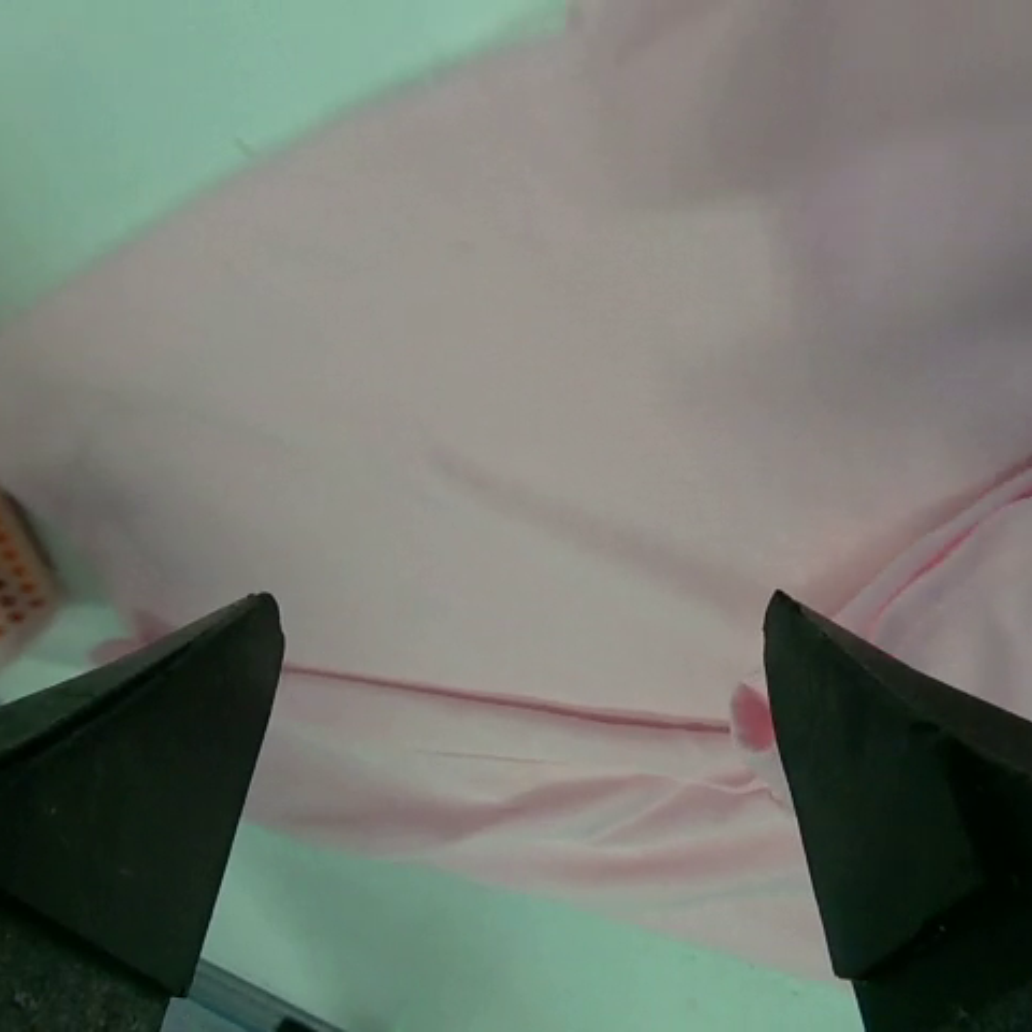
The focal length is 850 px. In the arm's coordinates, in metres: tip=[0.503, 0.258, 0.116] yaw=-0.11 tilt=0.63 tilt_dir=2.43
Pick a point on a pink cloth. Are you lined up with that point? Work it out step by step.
Pink cloth: at (553, 366)
Going straight down, the gripper lands at: (729, 414)
Gap right in the picture ≈ -0.054 m
Gap up in the picture ≈ 0.003 m
Picture right, in the arm's axes = (cos(yaw), sin(yaw)) = (cos(-0.11), sin(-0.11)) = (0.994, -0.110)
Picture up, in the arm's axes = (-sin(yaw), cos(yaw)) = (0.110, 0.994)
Move = gap right · picture right + gap up · picture up = -0.054 · (0.994, -0.110) + 0.003 · (0.110, 0.994) = (-0.053, 0.009) m
New position = tip + move = (0.503, 0.258) + (-0.053, 0.009) = (0.450, 0.267) m
Distance to move = √((-0.053)² + 0.009²) = 0.054 m
Lined up (within 0.02 m)? 0.054 ≥ 0.02, so no
